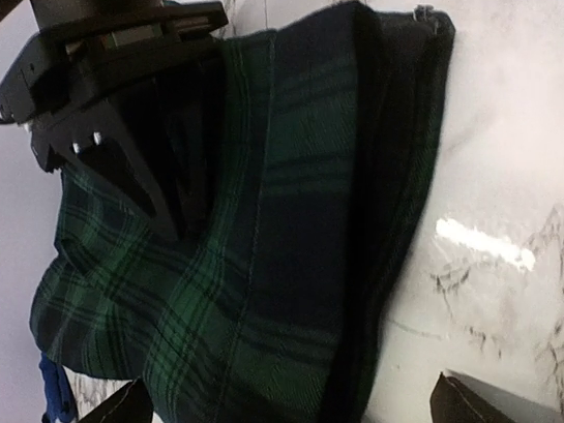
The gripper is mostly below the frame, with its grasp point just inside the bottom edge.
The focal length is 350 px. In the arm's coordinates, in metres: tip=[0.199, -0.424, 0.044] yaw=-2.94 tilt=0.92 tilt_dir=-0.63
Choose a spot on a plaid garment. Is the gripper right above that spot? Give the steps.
Plaid garment: pixel (244, 324)
Where the gripper would land: (308, 398)
Gap right in the picture ≈ -0.028 m
Gap up in the picture ≈ 0.023 m
Picture right, in the arm's axes = (cos(yaw), sin(yaw)) = (cos(-2.94), sin(-2.94)) = (-0.980, -0.200)
Picture up, in the arm's axes = (-sin(yaw), cos(yaw)) = (0.200, -0.980)
Move = gap right × picture right + gap up × picture up = -0.028 × (-0.980, -0.200) + 0.023 × (0.200, -0.980) = (0.032, -0.017) m
New position = tip + move = (0.199, -0.424) + (0.032, -0.017) = (0.231, -0.441) m
Distance to move = √(0.032² + (-0.017)²) = 0.036 m
Lined up (within 0.02 m)? 0.036 ≥ 0.02, so no
